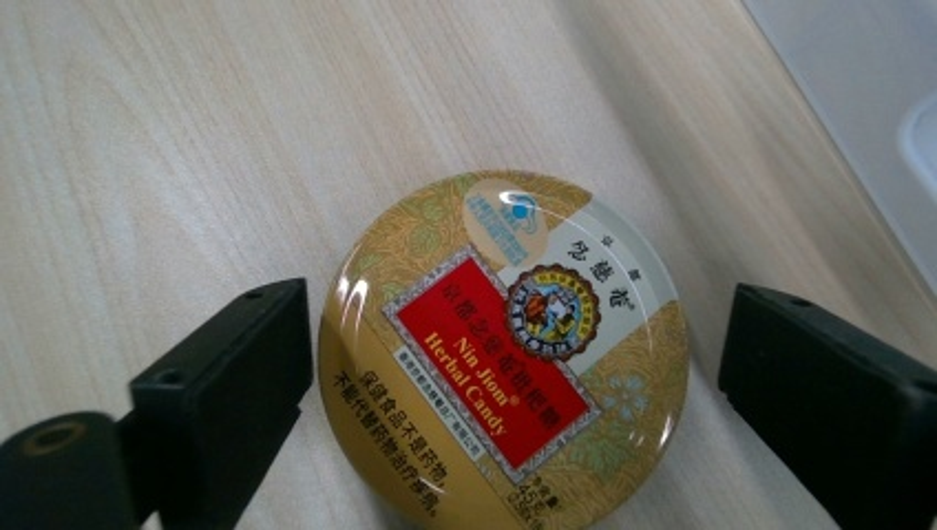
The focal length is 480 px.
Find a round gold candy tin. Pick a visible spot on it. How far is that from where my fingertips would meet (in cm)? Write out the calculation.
Where the fingertips would meet: pixel (505, 292), depth ≈ 11.2 cm
Round gold candy tin: pixel (502, 332), depth ≈ 9.1 cm
Forward = object depth - fingertip depth = 9.1 - 11.2 = -2.1 cm
Right of the fingertips ≈ -0.2 cm
Down from the fingertips ≈ 0.6 cm
Distance = √(forward² + right² + down²) = √((-2.1)² + (-0.2)² + 0.6²) = 2.2 cm
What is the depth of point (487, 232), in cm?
9.3
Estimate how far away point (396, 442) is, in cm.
8.7
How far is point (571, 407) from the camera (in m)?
0.089
